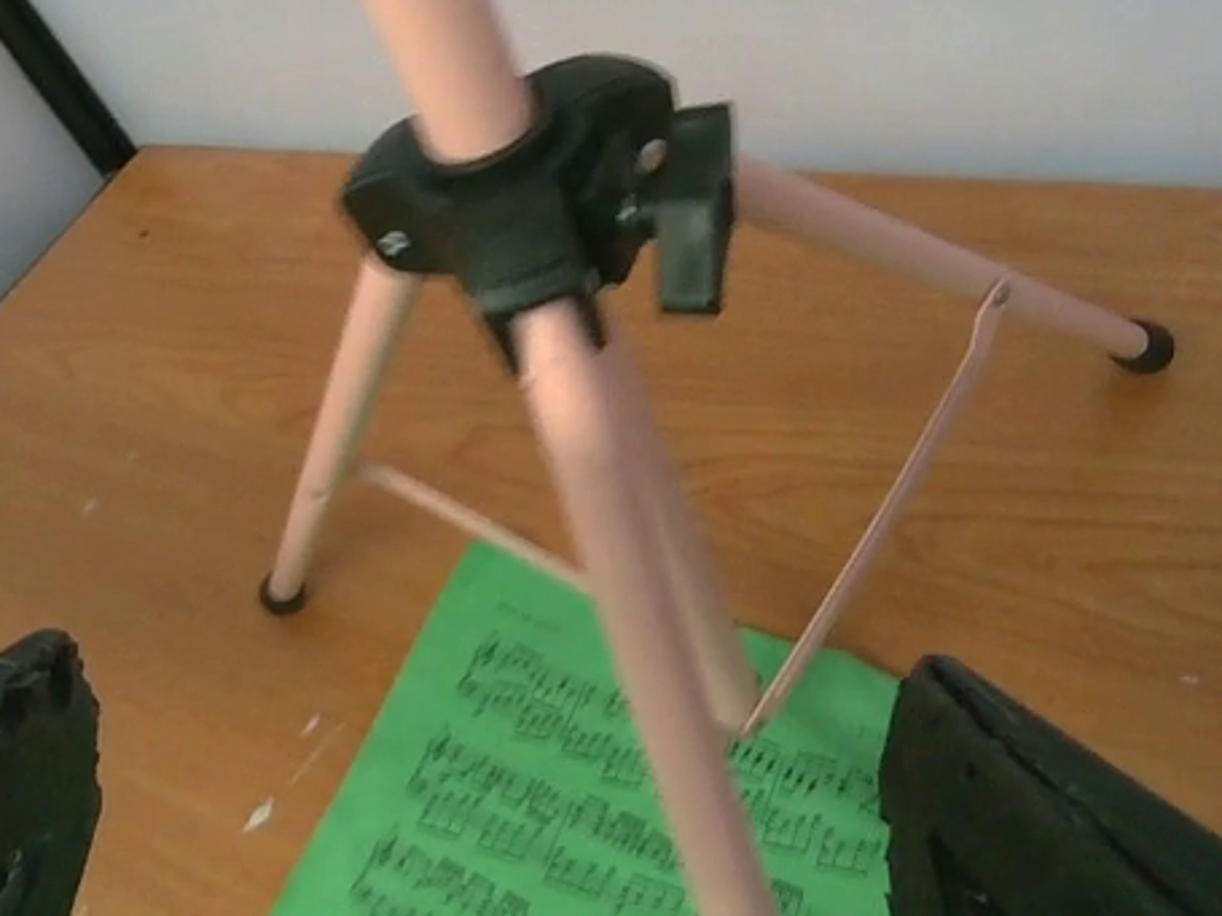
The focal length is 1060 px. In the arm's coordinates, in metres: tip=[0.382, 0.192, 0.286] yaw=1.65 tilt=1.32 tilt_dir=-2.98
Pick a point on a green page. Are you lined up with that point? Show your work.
Green page: pixel (490, 842)
Where the gripper would land if lowered vertically: below the picture
Offset right in the picture ≈ -0.095 m
Offset up in the picture ≈ 0.097 m
Picture right, in the arm's axes = (cos(yaw), sin(yaw)) = (cos(1.65), sin(1.65)) = (-0.079, 0.997)
Picture up, in the arm's axes = (-sin(yaw), cos(yaw)) = (-0.997, -0.079)
Move = offset right * picture right + offset up * picture up = -0.095 * (-0.079, 0.997) + 0.097 * (-0.997, -0.079) = (-0.089, -0.102) m
New position = tip + move = (0.382, 0.192) + (-0.089, -0.102) = (0.293, 0.090) m
Distance to move = sqrt((-0.089)^2 + (-0.102)^2) = 0.135 m
Lined up (within 0.02 m)? 0.135 >= 0.02, so no
